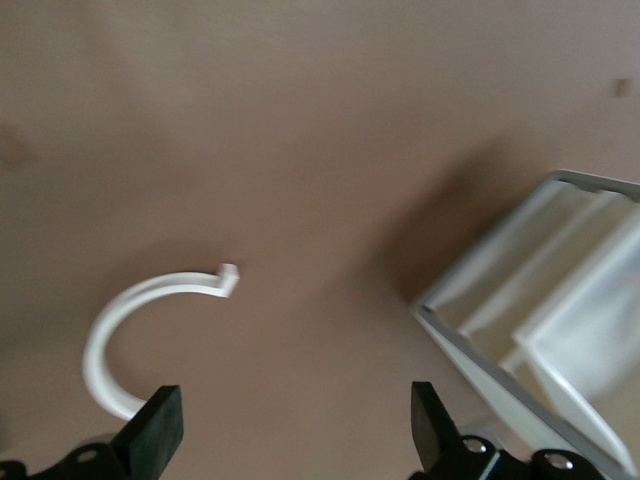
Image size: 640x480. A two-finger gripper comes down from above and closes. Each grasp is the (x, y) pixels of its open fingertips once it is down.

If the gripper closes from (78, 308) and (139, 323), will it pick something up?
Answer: Yes

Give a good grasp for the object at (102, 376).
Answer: [[97, 299], [137, 317]]

